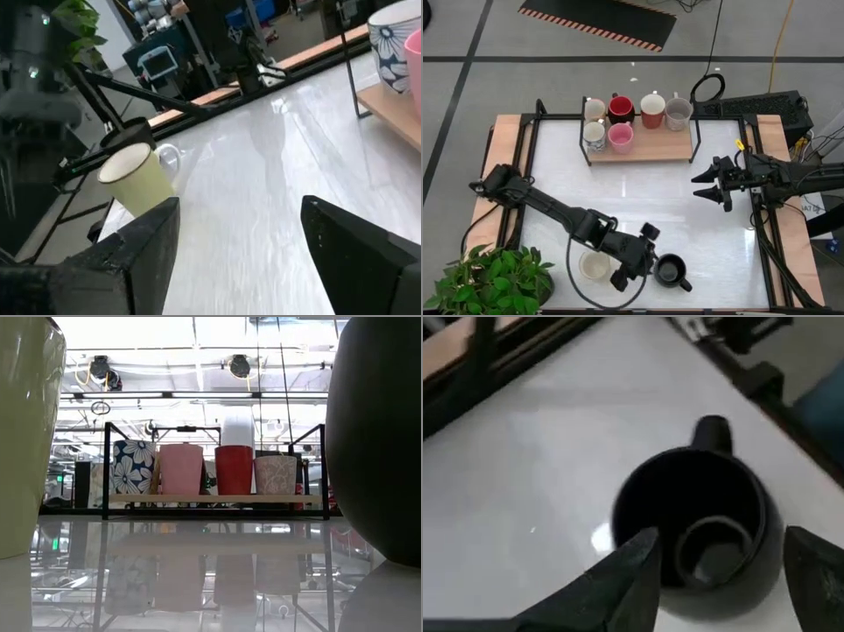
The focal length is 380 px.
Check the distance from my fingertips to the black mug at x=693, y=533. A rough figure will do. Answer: 189 mm.
